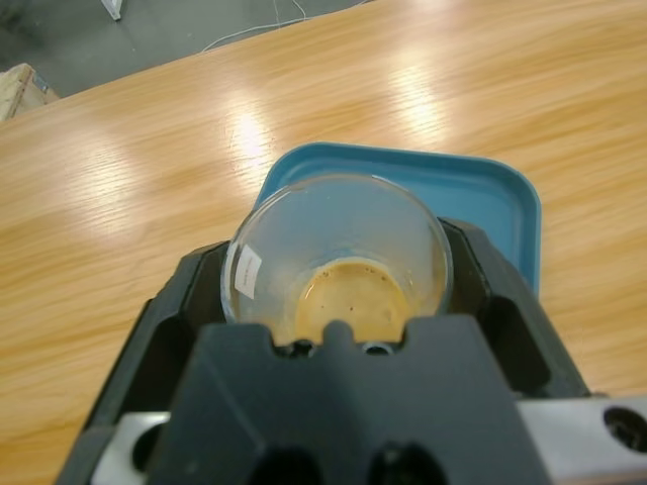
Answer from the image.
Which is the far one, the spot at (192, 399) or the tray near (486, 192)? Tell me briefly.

The tray near (486, 192) is more distant.

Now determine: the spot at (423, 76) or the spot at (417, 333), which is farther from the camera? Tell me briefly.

The spot at (423, 76).

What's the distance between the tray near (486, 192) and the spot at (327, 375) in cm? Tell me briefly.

About 17.7 cm.

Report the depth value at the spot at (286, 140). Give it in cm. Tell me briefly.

Maybe 22.9 cm.

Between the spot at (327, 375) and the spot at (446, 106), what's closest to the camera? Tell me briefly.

I'd say the spot at (327, 375).

